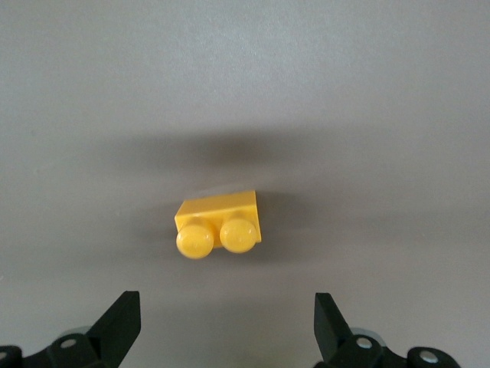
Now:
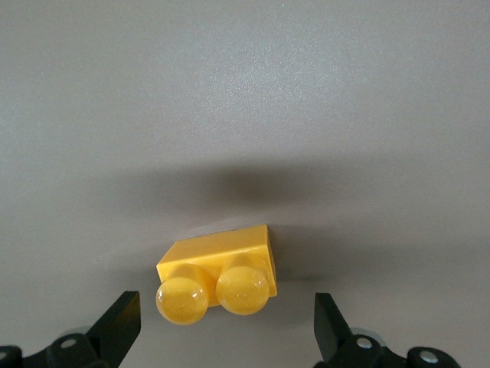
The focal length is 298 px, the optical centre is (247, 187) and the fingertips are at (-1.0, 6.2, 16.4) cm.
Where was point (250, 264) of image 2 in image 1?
[244, 218]
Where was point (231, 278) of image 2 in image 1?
[230, 227]
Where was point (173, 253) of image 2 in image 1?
[185, 208]
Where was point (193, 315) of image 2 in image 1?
[203, 251]
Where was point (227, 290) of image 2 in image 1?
[227, 236]
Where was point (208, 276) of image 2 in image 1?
[213, 225]
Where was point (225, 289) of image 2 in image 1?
[226, 235]
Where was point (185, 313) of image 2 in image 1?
[197, 249]
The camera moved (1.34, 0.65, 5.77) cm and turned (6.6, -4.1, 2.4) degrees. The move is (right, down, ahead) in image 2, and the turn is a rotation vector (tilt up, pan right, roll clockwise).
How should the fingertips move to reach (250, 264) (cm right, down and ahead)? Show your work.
In image 1: (244, 218)
Lens distortion: small
Without the rotation = (244, 218) rotated by (-6.6, 4.1, -2.4) degrees = (268, 253)
Shift in x = 268 − 250 = 18 px
Pixels from centre = 268 − 247 = 21 px
Depth = (focal length × move right − pixels from centre × move ahead) ÷ shift = (298 × 1.34 − 21 × 5.77) ÷ 18 = (399.32 − 121.17) ÷ 18 = 278.15 ÷ 18 = 15.5 cm
Right of the camera = (x − centre x) × depth ÷ focal length = (250 − 247) × 15.5 ÷ 298 = 0.2 cm
Down from the camera = (y − centre y) × depth ÷ focal length = (264 − 187) × 15.5 ÷ 298 = 4.0 cm
Offset = (right, down, depth) − fingertips = (0.2, 4.0, 15.5) − (-1.0, 6.2, 16.4) = (1.2, -2.2, -0.9) cm
Is that point where the fingertips would close? no
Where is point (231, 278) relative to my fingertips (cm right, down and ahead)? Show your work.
In image 1: (230, 227)
Lens distortion: small
Without the rotation = (230, 227) rotated by (-6.6, 4.1, -2.4) degrees = (254, 263)
Shift in x = 254 − 231 = 23 px
Pixels from centre = 254 − 247 = 7 px
Depth = (focal length × move right − pixels from centre × move ahead) ÷ shift = (298 × 1.34 − 7 × 5.77) ÷ 23 = (399.32 − 40.39) ÷ 23 = 358.93 ÷ 23 = 15.6 cm
Right of the camera = (x − centre x) × depth ÷ focal length = (231 − 247) × 15.6 ÷ 298 = -0.8 cm
Down from the camera = (y − centre y) × depth ÷ focal length = (278 − 187) × 15.6 ÷ 298 = 4.8 cm
Offset = (right, down, depth) − fingertips = (-0.8, 4.8, 15.6) − (-1.0, 6.2, 16.4) = (0.2, -1.4, -0.8) cm
Is that point where the fingertips would close? maybe
